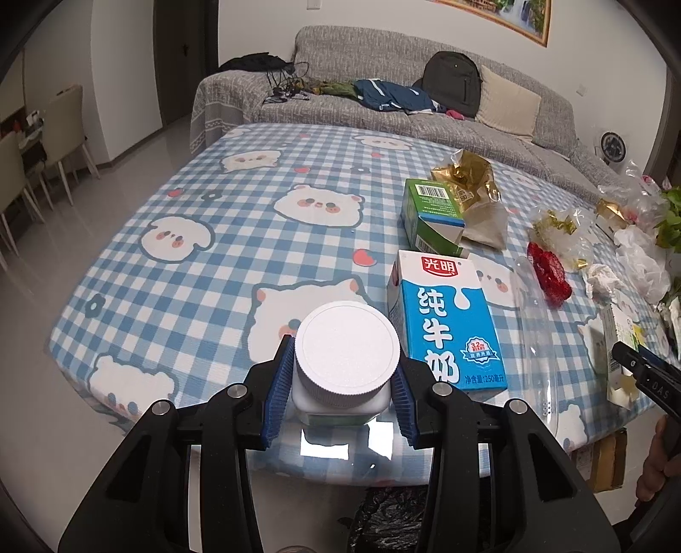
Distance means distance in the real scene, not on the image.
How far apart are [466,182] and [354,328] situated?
12.85 inches

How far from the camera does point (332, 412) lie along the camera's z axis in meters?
0.091

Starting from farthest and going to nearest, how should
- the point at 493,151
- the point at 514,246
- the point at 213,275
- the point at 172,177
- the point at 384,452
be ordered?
1. the point at 493,151
2. the point at 172,177
3. the point at 514,246
4. the point at 213,275
5. the point at 384,452

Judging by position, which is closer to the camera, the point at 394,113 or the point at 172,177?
the point at 172,177

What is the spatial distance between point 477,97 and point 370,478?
1.645m

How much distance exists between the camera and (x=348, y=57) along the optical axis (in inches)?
42.17

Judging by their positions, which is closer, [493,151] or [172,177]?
[172,177]

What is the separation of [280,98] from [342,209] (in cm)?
92.4

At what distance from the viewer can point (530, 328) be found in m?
0.199

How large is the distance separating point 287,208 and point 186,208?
13.4 cm

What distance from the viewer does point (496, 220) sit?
239mm

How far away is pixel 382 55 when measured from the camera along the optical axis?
1052mm

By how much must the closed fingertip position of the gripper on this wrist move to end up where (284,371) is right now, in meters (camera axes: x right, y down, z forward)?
(-0.020, 0.000, -0.038)

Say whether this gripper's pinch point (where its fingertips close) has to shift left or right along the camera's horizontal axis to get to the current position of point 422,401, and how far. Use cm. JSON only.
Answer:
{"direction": "right", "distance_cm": 2.6}

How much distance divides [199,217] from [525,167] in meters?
1.182

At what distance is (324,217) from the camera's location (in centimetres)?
27.8

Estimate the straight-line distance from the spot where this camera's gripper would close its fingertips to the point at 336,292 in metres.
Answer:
0.085

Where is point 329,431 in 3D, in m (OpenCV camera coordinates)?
(-0.005, 0.092, 0.141)

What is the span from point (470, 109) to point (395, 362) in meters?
1.530

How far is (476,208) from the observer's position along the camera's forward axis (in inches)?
9.51

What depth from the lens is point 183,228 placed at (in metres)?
0.253

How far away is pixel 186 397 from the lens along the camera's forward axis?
142 mm

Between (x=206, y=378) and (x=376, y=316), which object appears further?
(x=206, y=378)

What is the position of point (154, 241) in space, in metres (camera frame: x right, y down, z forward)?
(-0.205, -0.042, 0.237)

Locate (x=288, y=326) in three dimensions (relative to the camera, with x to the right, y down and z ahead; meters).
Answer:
(-0.036, 0.035, 0.188)

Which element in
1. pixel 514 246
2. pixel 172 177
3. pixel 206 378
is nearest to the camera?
pixel 206 378

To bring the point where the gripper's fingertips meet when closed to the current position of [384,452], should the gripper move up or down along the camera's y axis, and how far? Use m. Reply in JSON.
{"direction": "down", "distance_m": 0.071}
